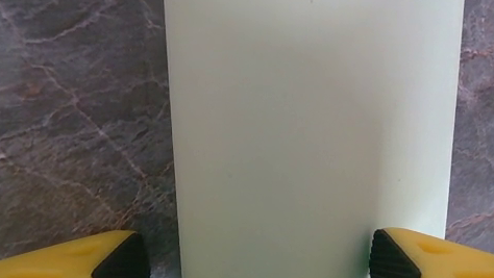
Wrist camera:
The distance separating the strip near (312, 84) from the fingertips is 0.04m.
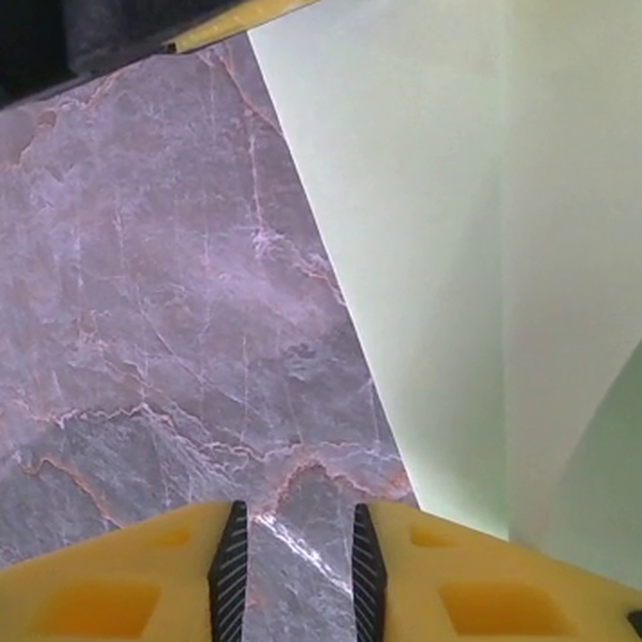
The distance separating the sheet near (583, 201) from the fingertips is 0.06m.
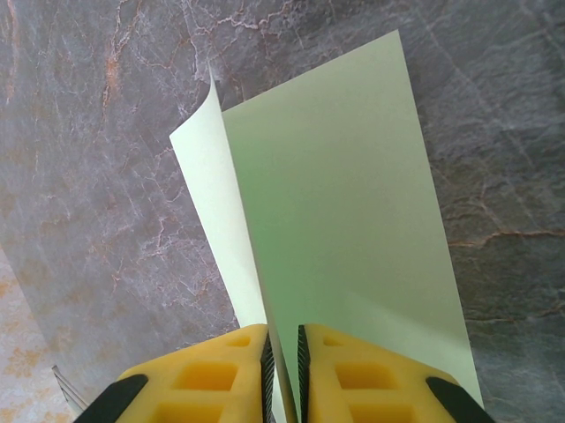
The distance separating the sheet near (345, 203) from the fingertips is 0.04m.
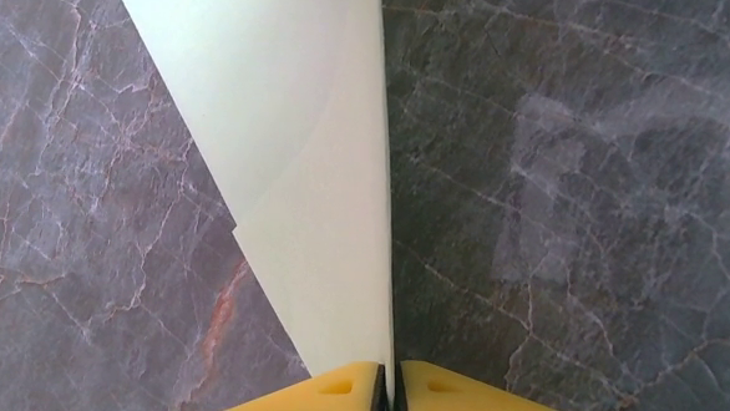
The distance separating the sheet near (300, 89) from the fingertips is 0.07m.
